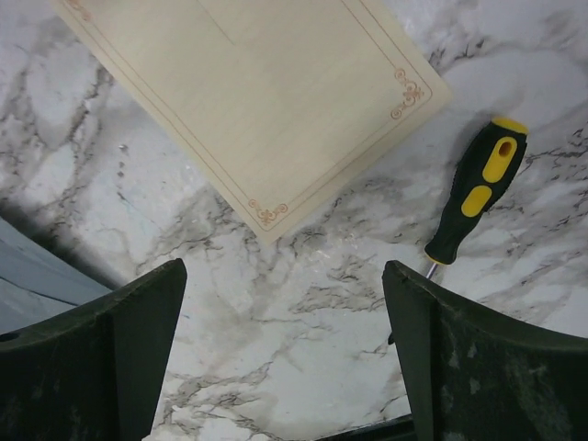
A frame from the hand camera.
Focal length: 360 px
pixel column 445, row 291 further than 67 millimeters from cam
yes
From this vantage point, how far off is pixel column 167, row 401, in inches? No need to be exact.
13 inches
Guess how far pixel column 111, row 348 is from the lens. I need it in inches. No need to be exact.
4 inches
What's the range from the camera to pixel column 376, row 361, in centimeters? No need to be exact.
26 centimeters
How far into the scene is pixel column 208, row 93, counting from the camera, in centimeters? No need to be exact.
22 centimeters
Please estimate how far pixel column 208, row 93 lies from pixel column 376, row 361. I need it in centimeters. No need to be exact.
22 centimeters
